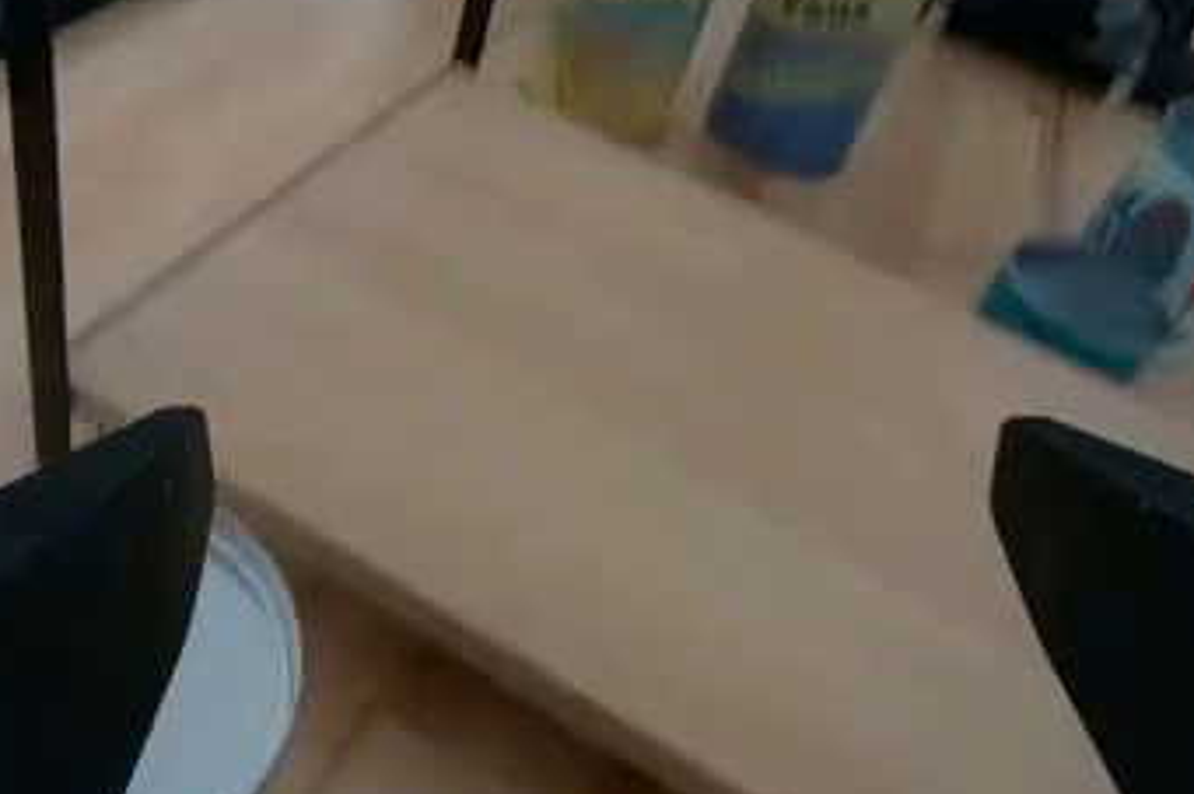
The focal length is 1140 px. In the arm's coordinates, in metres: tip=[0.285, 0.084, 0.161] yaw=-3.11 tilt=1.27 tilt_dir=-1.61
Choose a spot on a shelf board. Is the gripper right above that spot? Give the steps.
Shelf board: at (800, 515)
Spot straight below the gripper: below the image
Error right in the image: about 0.091 m
Error up in the image: about 0.119 m
Image right, in the arm's axes = (cos(yaw), sin(yaw)) = (cos(-3.11), sin(-3.11)) = (-1.000, -0.032)
Image up, in the arm's axes = (-sin(yaw), cos(yaw)) = (0.032, -1.000)
Move = error right * image right + error up * image up = 0.091 * (-1.000, -0.032) + 0.119 * (0.032, -1.000) = (-0.087, -0.122) m
Target = tip + move = (0.285, 0.084) + (-0.087, -0.122) = (0.198, -0.038) m
Distance to move = sqrt((-0.087)^2 + (-0.122)^2) = 0.150 m
Lined up (within 0.02 m)? 0.150 >= 0.02, so no
